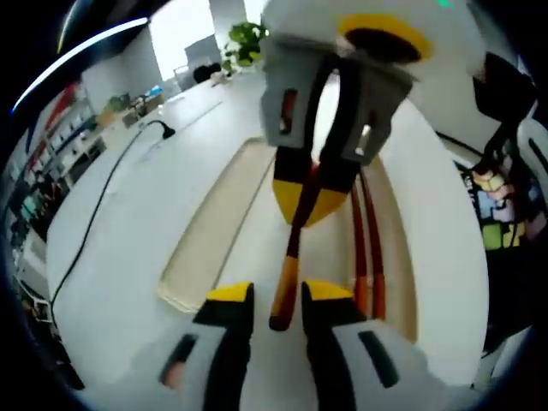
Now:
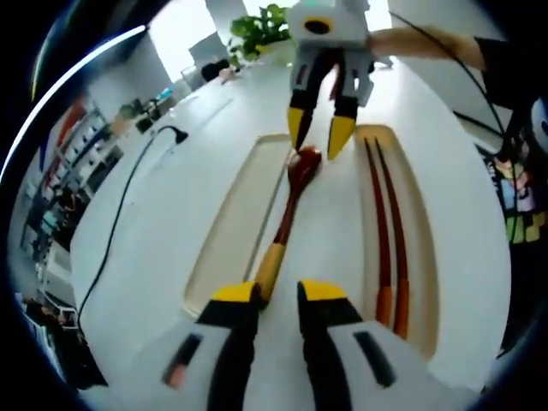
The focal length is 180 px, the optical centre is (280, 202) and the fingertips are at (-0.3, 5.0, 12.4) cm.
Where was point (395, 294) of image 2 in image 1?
[372, 286]
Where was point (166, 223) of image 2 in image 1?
[147, 214]
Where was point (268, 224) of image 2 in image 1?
[248, 219]
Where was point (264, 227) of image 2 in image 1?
[244, 222]
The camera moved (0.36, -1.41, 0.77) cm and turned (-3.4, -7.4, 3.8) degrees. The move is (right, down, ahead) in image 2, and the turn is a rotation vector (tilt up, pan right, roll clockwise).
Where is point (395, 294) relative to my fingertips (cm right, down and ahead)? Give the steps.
In image 1: (372, 286)
Lens distortion: too large to triangulate
Depth ≈ 9.7 cm
Right of the camera ≈ 8.3 cm
Down from the camera ≈ 6.6 cm
From the fingertips = (right, down, depth) − fingertips = (8.3, 6.6, 9.7) − (-0.3, 5.0, 12.4) = (8.6, 1.6, -2.7) cm
Between the fingers? no
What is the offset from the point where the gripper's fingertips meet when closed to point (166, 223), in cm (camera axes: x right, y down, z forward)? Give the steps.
In image 1: (147, 214)
Lens distortion: too large to triangulate
Depth ≈ 20.4 cm
Right of the camera ≈ -15.1 cm
Down from the camera ≈ 2.8 cm
From the fingertips = (right, down, depth) − fingertips = (-15.1, 2.8, 20.4) − (-0.3, 5.0, 12.4) = (-14.8, -2.2, 8.0) cm
Between the fingers? no
